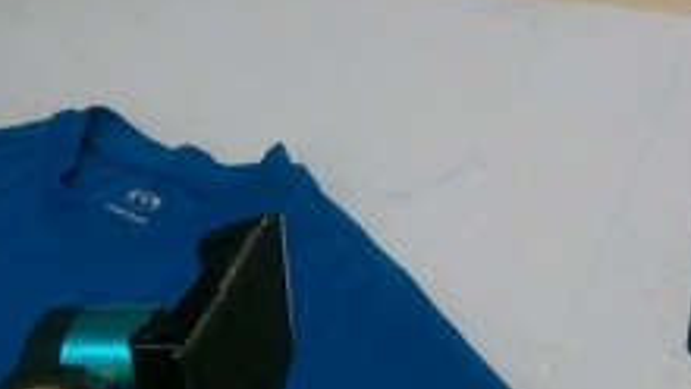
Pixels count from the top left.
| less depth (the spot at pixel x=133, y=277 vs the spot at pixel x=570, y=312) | the spot at pixel x=570, y=312 |
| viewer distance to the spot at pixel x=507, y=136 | 313 mm |
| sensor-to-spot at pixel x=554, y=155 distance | 296 mm |
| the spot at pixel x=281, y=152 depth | 298 mm |
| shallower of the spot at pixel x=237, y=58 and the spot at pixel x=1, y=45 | the spot at pixel x=237, y=58 |
